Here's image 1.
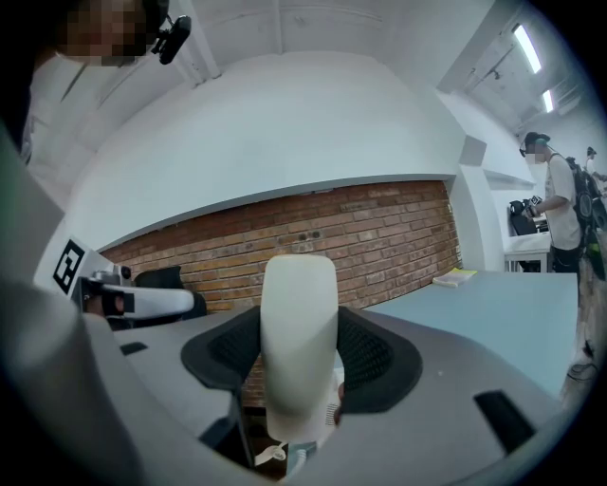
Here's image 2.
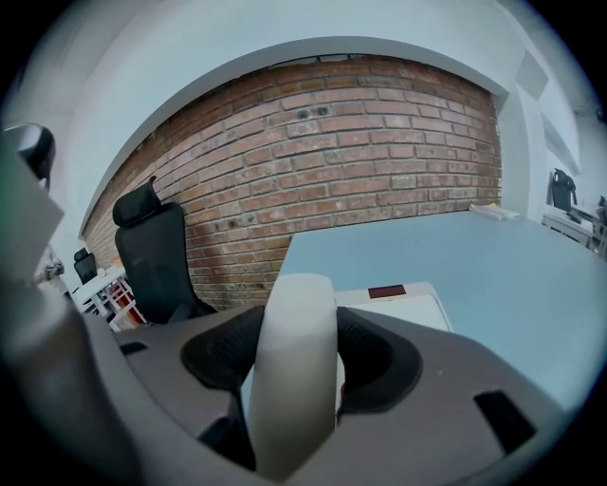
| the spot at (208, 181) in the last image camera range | 53.8 cm |
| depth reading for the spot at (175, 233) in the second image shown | 46.4 cm |
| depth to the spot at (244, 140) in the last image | 46.7 cm |
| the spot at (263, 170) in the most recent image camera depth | 50.8 cm |
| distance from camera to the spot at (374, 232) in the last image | 47.1 cm |
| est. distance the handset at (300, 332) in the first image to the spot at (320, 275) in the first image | 3.8 cm |
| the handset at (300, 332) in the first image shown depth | 7.8 cm |
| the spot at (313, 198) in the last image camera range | 53.4 cm |
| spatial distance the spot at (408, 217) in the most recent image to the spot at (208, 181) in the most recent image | 87.4 cm |
